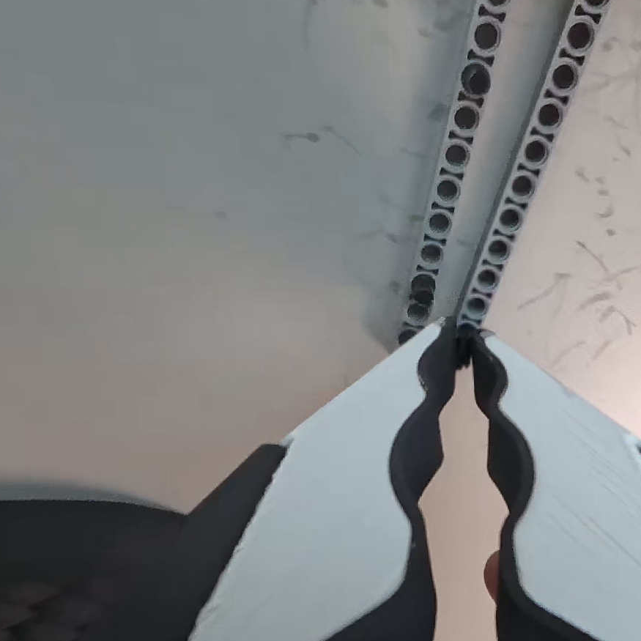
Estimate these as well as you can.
Tell me how far into the scene the surface at <462, 278> sits, measured from the camera.
1. 56.2 cm 2. 15.6 cm 3. 23.9 cm 4. 36.7 cm
2
Give the depth of the surface at <459, 196> relative to the camera.
1. 26.9 cm 2. 14.0 cm
2
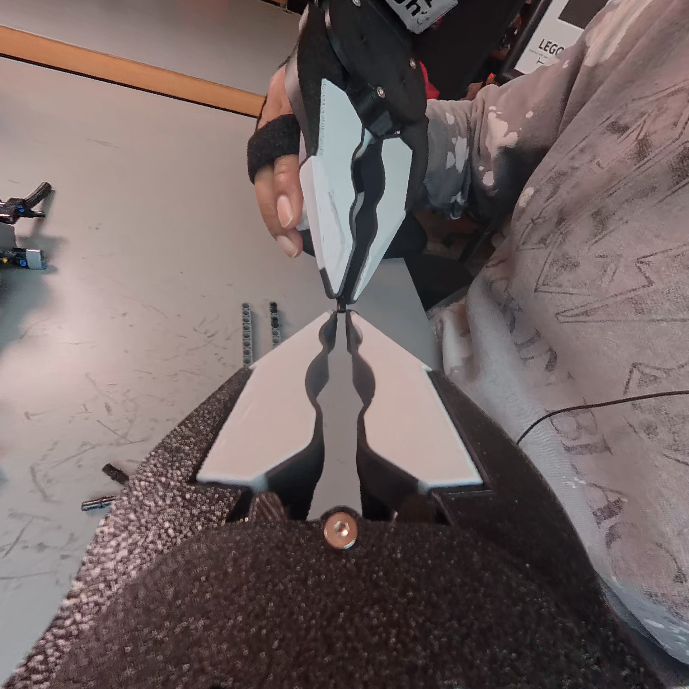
Tell me how far into the scene the surface at <372, 290> sits, measured from the camera.
1. 31.1 cm 2. 49.2 cm 3. 123.2 cm 4. 77.8 cm
1
Give the depth of the surface at <131, 476> relative to the camera.
1. 33.8 cm 2. 16.4 cm
2
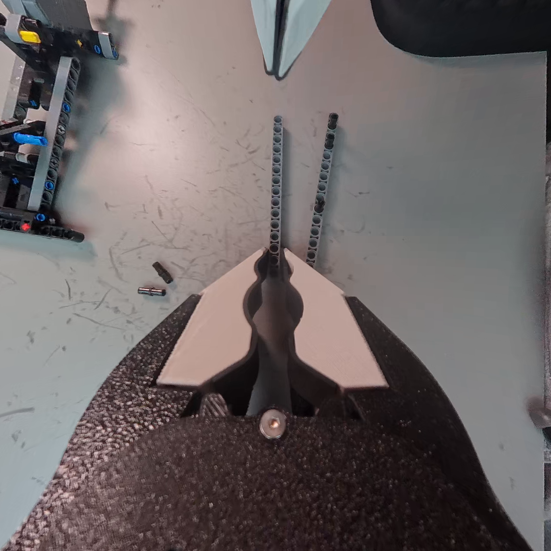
Tell me how far into the scene the surface at <246, 224> sits, measured from the camera.
1. 9.8 cm 2. 16.0 cm
2
Give the depth of the surface at <203, 326> relative to the camera.
1. 8.2 cm 2. 2.1 cm 3. 1.0 cm 4. 4.1 cm
1
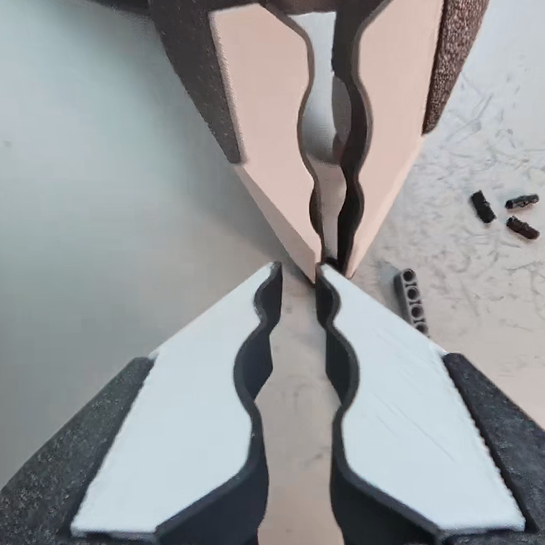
Tell me how far into the scene the surface at <493, 269> sits, measured from the camera.
1. 20.7 cm 2. 39.7 cm
1
Give the depth of the surface at <164, 273> relative to the camera.
1. 57.7 cm 2. 18.4 cm 3. 26.9 cm 4. 39.4 cm
2
